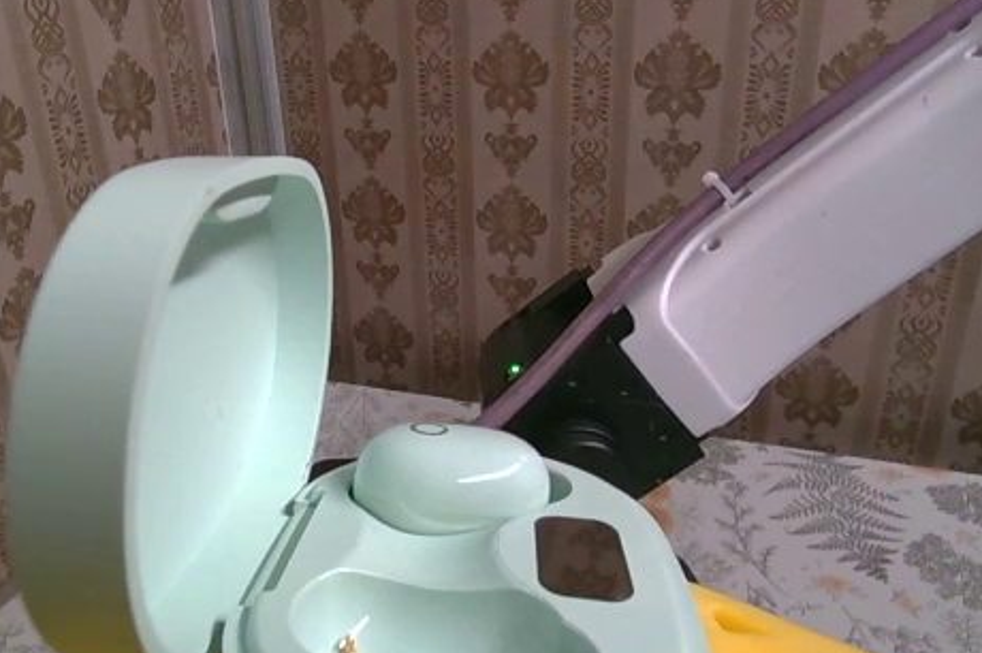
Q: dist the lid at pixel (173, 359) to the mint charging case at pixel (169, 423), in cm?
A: 0.6 cm.
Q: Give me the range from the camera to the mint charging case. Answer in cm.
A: 7.3 cm.
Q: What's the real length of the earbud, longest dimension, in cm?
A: 2.0 cm.
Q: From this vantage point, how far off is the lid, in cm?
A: 7.3 cm.
